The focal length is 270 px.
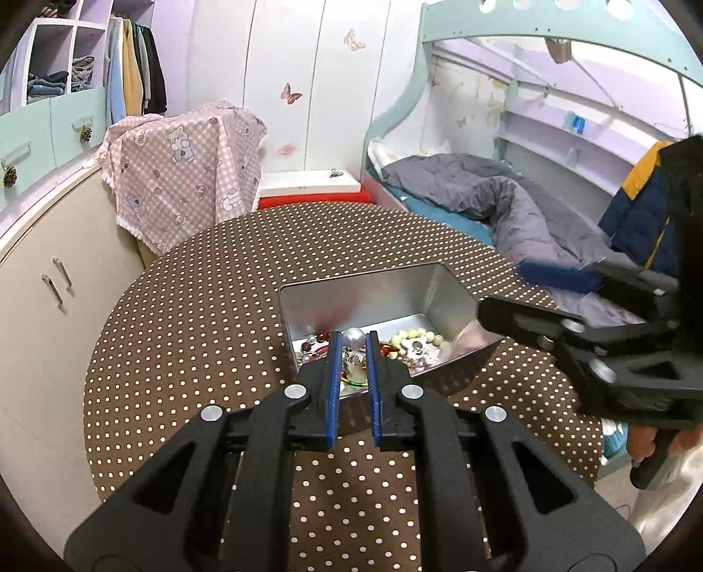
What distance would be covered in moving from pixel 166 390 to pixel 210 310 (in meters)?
0.10

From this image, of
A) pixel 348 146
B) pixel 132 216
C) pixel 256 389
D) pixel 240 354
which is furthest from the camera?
pixel 348 146

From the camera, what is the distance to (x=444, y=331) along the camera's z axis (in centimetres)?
23.6

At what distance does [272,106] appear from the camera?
4.241 ft

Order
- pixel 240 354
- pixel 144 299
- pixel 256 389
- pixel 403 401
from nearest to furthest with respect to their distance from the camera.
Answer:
pixel 403 401 → pixel 256 389 → pixel 240 354 → pixel 144 299

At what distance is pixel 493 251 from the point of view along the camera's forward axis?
39.9 cm

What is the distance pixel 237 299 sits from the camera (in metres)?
0.26

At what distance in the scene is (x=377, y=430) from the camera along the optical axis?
0.222ft

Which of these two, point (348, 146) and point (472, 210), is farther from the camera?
point (348, 146)

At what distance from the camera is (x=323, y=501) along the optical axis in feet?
0.41

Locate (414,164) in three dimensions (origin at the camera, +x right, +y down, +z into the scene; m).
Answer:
(0.346, -0.603, 1.411)

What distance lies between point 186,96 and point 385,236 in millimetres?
1498

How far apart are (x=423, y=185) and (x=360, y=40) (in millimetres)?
978

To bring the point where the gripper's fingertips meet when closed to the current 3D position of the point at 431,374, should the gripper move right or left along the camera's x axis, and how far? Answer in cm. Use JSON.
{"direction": "right", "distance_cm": 4.6}

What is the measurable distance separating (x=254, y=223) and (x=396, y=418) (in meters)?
0.37

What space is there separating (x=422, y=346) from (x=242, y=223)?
1.000 ft

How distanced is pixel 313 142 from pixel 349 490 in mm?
1669

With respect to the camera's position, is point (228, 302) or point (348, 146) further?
point (348, 146)

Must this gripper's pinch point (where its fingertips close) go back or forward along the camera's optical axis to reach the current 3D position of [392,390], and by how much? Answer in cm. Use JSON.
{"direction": "back", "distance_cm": 5.0}

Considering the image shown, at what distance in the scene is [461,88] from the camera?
1.47 meters

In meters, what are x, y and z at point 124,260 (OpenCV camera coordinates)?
(-0.868, -0.046, 0.762)

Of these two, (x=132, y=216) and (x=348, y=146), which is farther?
(x=348, y=146)

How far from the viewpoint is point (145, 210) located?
29.95 inches

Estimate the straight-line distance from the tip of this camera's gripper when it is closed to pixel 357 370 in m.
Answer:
0.08

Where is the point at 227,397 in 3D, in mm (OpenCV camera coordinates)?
(-95, 95, 175)

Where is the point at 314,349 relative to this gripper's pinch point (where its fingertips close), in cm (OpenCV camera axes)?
(-3.1, 2.9, 8.6)

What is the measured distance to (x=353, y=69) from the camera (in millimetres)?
1272
